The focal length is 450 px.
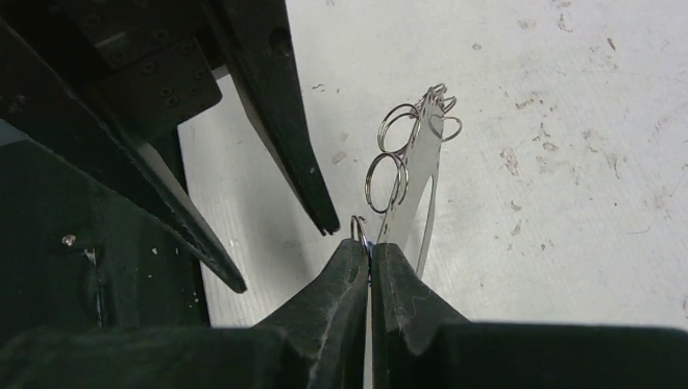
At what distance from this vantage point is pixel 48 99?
0.126m

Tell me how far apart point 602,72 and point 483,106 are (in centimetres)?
10.2

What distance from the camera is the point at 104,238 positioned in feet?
1.037

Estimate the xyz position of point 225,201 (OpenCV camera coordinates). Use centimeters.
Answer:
(-8.1, 0.5, 32.2)

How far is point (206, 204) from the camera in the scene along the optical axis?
32.2cm

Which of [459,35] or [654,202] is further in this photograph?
[459,35]

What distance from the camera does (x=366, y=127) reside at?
13.18 inches

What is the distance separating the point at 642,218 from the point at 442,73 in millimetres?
178

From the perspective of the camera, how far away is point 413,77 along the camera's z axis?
1.142ft

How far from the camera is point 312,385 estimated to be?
0.048m

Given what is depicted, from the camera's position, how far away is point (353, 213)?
12.26 inches

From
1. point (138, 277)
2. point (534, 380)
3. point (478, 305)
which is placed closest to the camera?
point (534, 380)

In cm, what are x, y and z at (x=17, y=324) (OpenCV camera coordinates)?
(-20.6, 8.2, 29.9)

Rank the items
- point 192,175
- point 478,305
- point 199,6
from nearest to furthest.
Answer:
point 199,6 < point 478,305 < point 192,175

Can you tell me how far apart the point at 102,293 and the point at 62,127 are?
8.08 inches

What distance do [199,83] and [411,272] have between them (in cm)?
12.0

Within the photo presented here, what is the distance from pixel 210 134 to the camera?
13.44 inches

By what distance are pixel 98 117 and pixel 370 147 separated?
0.700 feet

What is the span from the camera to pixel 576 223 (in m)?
0.299

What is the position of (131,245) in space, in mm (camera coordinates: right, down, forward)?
(-141, 34, 314)

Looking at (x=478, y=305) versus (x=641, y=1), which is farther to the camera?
(x=641, y=1)

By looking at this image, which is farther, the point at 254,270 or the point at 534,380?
the point at 254,270
